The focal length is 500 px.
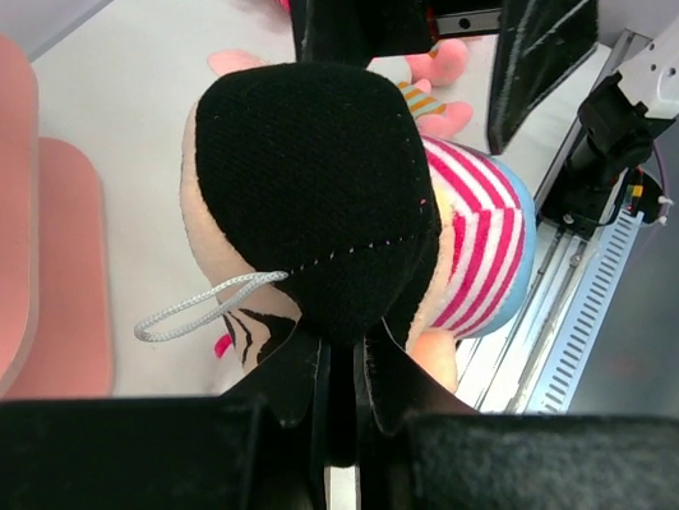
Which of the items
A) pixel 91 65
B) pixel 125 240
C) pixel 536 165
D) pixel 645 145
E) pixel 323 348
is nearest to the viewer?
pixel 323 348

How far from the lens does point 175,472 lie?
1.26 inches

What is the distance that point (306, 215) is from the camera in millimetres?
113

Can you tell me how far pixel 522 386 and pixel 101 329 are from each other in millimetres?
452

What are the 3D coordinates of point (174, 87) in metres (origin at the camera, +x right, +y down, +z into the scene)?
(-0.233, -0.236, 0.697)

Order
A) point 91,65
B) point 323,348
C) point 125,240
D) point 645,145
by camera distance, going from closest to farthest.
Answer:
point 323,348, point 645,145, point 125,240, point 91,65

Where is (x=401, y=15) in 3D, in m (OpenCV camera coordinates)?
(0.032, -0.124, 0.255)

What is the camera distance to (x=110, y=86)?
693 mm

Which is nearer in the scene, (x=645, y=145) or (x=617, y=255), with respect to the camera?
(x=645, y=145)

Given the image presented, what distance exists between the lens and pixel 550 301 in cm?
58.0

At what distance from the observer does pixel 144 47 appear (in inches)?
28.70

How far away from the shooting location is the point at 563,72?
20.8cm

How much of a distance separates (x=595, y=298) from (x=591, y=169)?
0.156m

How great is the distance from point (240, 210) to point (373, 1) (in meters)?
0.189

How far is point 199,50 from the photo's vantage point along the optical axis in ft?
2.398

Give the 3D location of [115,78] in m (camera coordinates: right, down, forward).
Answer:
(-0.318, -0.250, 0.700)

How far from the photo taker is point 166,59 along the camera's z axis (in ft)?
2.363

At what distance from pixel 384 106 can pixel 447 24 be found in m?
0.170

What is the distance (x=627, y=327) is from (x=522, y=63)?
0.488 meters

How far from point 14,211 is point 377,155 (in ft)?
1.241

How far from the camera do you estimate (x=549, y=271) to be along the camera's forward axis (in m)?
0.597

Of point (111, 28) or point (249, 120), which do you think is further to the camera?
point (111, 28)

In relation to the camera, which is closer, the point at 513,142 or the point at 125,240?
the point at 125,240
